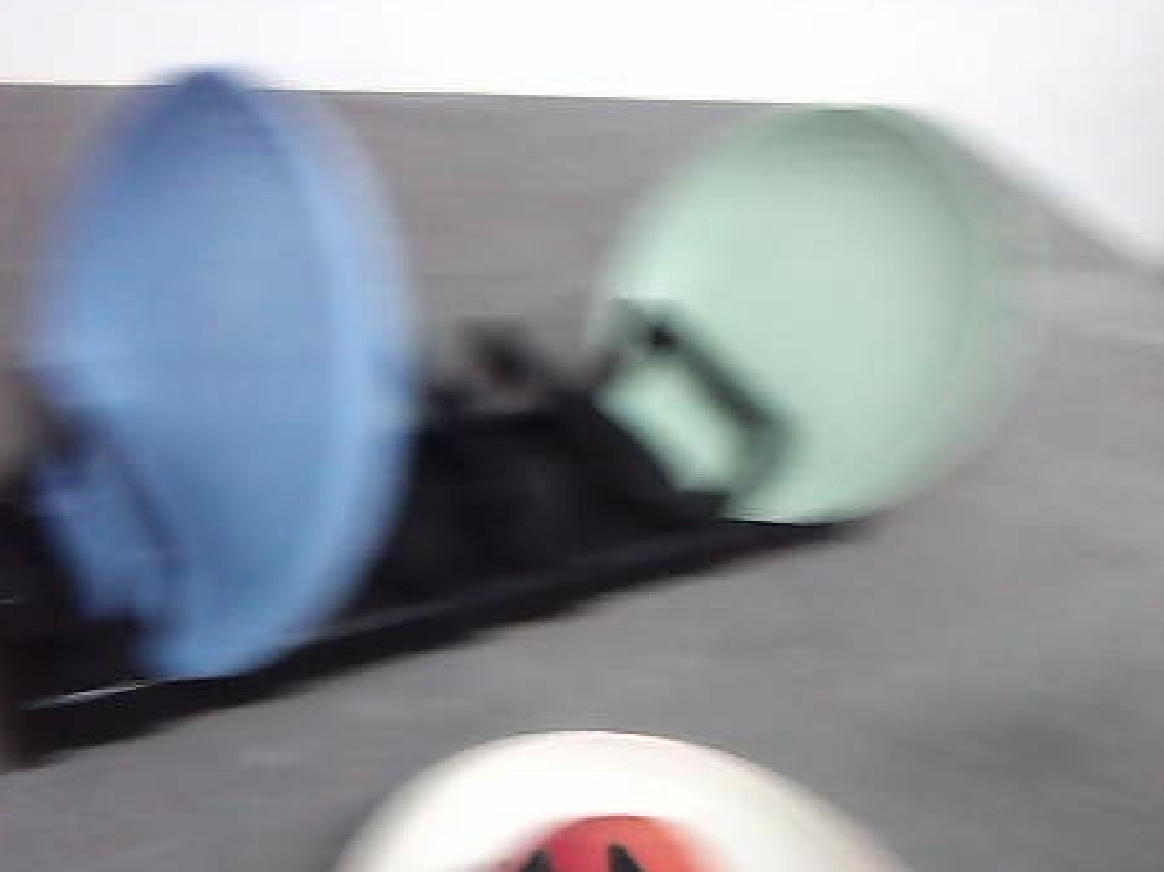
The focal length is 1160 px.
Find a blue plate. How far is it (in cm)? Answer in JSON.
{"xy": [219, 350], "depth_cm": 43.3}
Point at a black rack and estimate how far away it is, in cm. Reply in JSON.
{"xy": [537, 511], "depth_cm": 50.3}
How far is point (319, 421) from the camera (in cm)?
37.0
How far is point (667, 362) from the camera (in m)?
0.575
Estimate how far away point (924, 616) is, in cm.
55.7
